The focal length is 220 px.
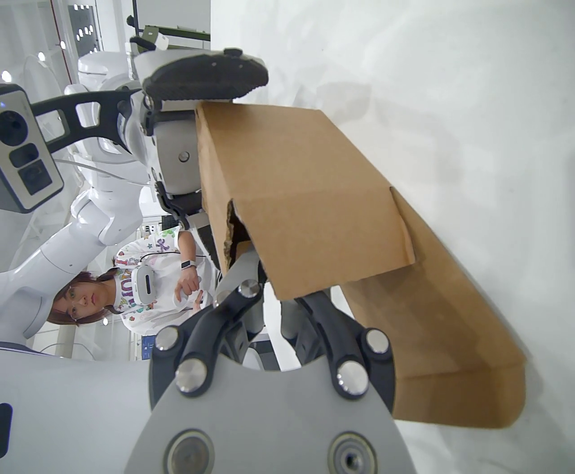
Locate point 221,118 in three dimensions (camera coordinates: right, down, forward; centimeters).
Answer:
(-3.0, -5.5, 10.6)

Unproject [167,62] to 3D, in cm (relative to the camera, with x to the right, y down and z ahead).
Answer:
(-4.4, -6.5, 8.0)

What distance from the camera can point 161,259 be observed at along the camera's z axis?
2.935ft

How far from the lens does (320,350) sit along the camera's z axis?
69 millimetres

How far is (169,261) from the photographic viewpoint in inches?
35.33

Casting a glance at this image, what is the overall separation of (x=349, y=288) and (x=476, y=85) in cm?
12.3

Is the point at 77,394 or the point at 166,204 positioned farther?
the point at 77,394

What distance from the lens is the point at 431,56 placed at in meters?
0.076

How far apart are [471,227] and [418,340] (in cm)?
6.2

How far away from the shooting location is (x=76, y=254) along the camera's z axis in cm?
41.9

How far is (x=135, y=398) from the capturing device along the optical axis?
1.186 ft

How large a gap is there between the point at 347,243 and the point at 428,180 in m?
0.044

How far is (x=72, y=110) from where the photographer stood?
145 mm

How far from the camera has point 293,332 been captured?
0.287 ft

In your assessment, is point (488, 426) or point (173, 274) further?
point (173, 274)

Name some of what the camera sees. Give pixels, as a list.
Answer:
- ragged tear (232, 225)

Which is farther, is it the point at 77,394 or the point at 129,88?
the point at 77,394

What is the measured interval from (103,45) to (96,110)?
7.463 meters
